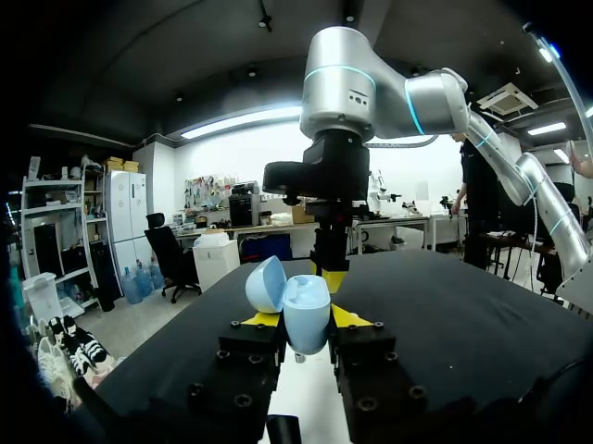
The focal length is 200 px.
The range from the camera to the surface at (306, 335) is 0.09 meters.
From the viewpoint, the surface at (220, 137) is farther than the light blue earbud case near (306, 303) by approximately 2.88 meters.
Comparing the surface at (231, 175) and the surface at (226, 289), the more distant object is the surface at (231, 175).
Of the surface at (244, 228) and the surface at (425, 306), the more distant from the viewpoint is the surface at (244, 228).
The camera is separated from the surface at (210, 170) by 3.04 meters.
